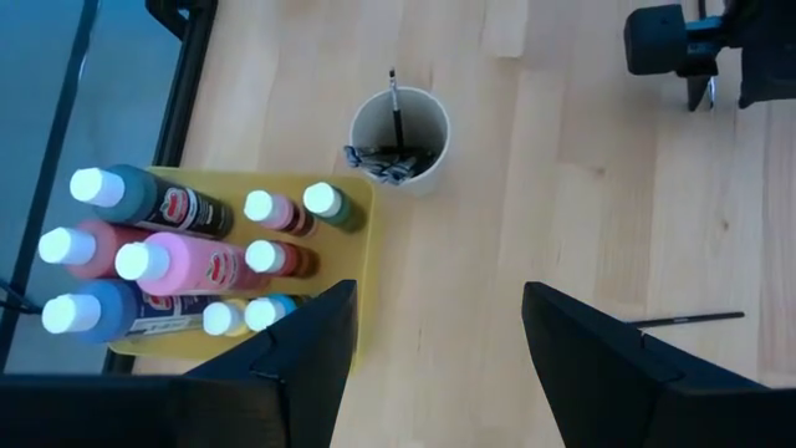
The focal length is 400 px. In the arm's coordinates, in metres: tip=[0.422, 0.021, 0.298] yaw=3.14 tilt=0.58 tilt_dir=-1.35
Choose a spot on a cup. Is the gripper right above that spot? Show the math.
Cup: at (424, 116)
Going straight down, the gripper lands at: (458, 311)
Offset right in the picture ~ -0.021 m
Offset up in the picture ~ 0.165 m
Picture right, in the arm's axes = (cos(yaw), sin(yaw)) = (cos(3.14), sin(3.14)) = (-1.000, 0.002)
Picture up, in the arm's axes = (-sin(yaw), cos(yaw)) = (-0.002, -1.000)
Move = offset right * picture right + offset up * picture up = -0.021 * (-1.000, 0.002) + 0.165 * (-0.002, -1.000) = (0.021, -0.165) m
New position = tip + move = (0.422, 0.021) + (0.021, -0.165) = (0.443, -0.144) m
Length of the move = sqrt(0.021**2 + (-0.165)**2) = 0.166 m
Lined up (within 0.02 m)? 0.166 >= 0.02, so no
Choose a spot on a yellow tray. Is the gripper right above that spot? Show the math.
Yellow tray: at (350, 254)
Going straight down, the gripper lands at: (458, 311)
Offset right in the picture ~ -0.112 m
Offset up in the picture ~ 0.061 m
Picture right, in the arm's axes = (cos(yaw), sin(yaw)) = (cos(3.14), sin(3.14)) = (-1.000, 0.002)
Picture up, in the arm's axes = (-sin(yaw), cos(yaw)) = (-0.002, -1.000)
Move = offset right * picture right + offset up * picture up = -0.112 * (-1.000, 0.002) + 0.061 * (-0.002, -1.000) = (0.112, -0.061) m
New position = tip + move = (0.422, 0.021) + (0.112, -0.061) = (0.534, -0.040) m
Length of the move = sqrt(0.112**2 + (-0.061)**2) = 0.128 m
Lined up (within 0.02 m)? 0.128 >= 0.02, so no
